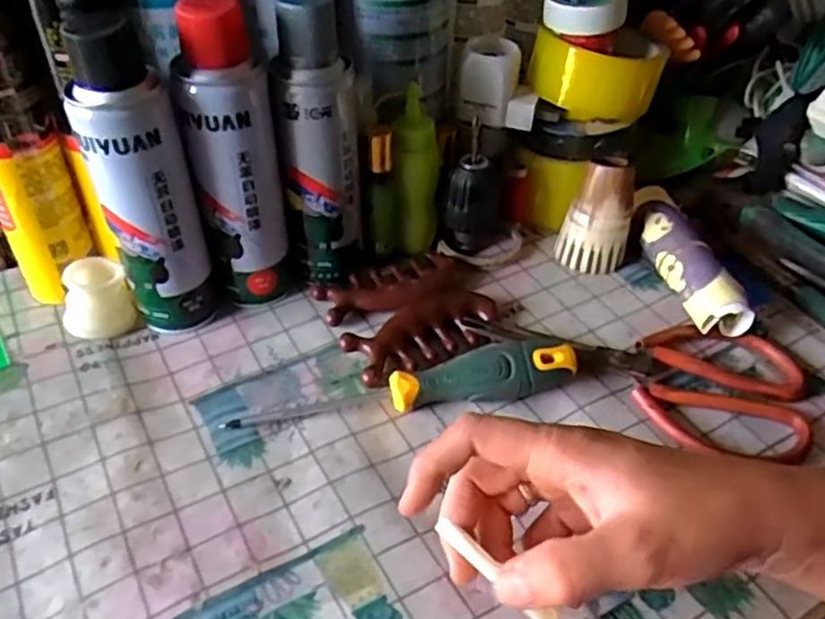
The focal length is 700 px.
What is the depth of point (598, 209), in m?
0.474
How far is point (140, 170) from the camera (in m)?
0.381
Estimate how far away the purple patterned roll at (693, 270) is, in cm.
47.6
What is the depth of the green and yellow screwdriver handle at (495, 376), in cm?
40.7
